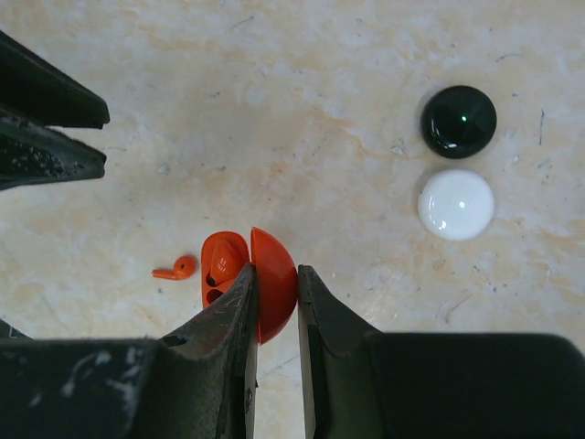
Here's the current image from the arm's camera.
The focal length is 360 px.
Operator: At what distance from the camera does the spot at pixel x=558, y=274 appear? Reply in plain English.
Robot: Looks like 25.3 centimetres.
Operator: is the spot at pixel x=50, y=95 nearer to camera compared to the spot at pixel x=407, y=325
Write 1 for yes and 0 for no.
Robot: 1
Operator: Guess how far the spot at pixel x=292, y=358 is from the lens. Reply in plain English.
Robot: Estimated at 26.3 centimetres.
Operator: Compute the norm of the vector from the spot at pixel x=347, y=68 to the spot at pixel x=71, y=176. Reply in plain English.
Robot: 19.8 centimetres
Operator: Please determine whether the spot at pixel x=347, y=68 is closer to the camera than the spot at pixel x=71, y=176. Write 1 for yes and 0 for no.
Robot: 0
Operator: depth of the spot at pixel x=399, y=58
Reply in plain English.
Robot: I'd estimate 25.4 centimetres.
Operator: Judging from the image, how far is the spot at pixel x=407, y=325 from the spot at pixel x=50, y=95? Reply in plain English.
Robot: Approximately 24.6 centimetres.
Operator: If you measured straight from the spot at pixel x=558, y=274 to the spot at pixel x=292, y=358 with a ruler, what would you get? Reply in plain English.
Robot: Best guess: 20.0 centimetres.
